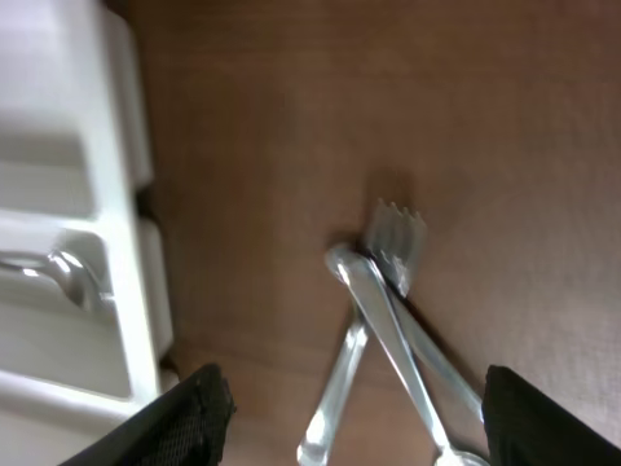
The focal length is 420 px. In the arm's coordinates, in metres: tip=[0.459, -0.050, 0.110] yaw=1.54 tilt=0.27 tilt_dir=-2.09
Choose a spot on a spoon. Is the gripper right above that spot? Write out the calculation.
Spoon: at (353, 269)
Where the gripper would land: (411, 235)
Gap right in the image ≈ -0.029 m
Gap up in the image ≈ -0.021 m
Image right, in the arm's axes = (cos(yaw), sin(yaw)) = (cos(1.54), sin(1.54)) = (0.031, 1.000)
Image up, in the arm's axes = (-sin(yaw), cos(yaw)) = (-1.000, 0.031)
Move = gap right * image right + gap up * image up = -0.029 * (0.031, 1.000) + (-0.021) * (-1.000, 0.031) = (0.020, -0.030) m
Goal = tip + move = (0.459, -0.050) + (0.020, -0.030) = (0.479, -0.080) m
Distance to move = sqrt(0.020^2 + (-0.030)^2) = 0.036 m
Lined up (within 0.02 m)? 0.036 >= 0.02, so no
